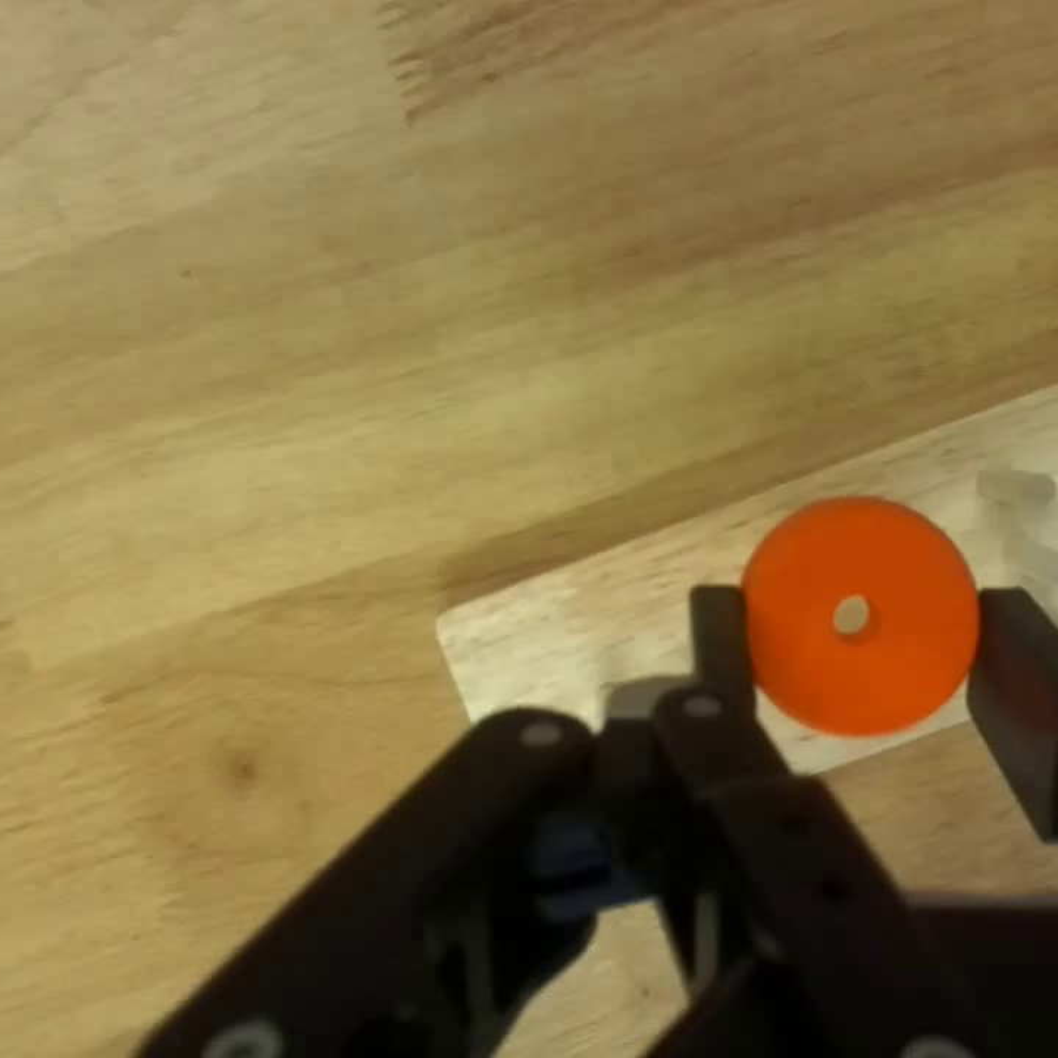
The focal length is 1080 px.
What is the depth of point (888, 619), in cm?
16.1
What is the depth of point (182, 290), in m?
0.210
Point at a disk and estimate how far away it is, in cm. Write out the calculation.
Position in the image: (858, 682)
Endpoints: (847, 497), (878, 736)
Size in the image = √((878 - 847)² + (736 - 497)²) = 241 px
Actual size ≈ 3.6 cm
Depth = focal length · actual size / size in the image = 1080 · 3.6 / 241 = 16.1 cm
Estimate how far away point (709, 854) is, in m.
0.101
